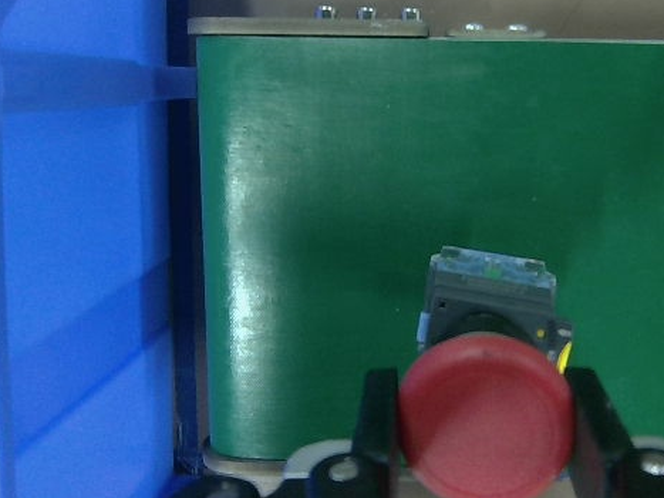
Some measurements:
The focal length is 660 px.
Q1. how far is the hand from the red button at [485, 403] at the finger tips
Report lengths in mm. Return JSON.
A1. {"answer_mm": 22}

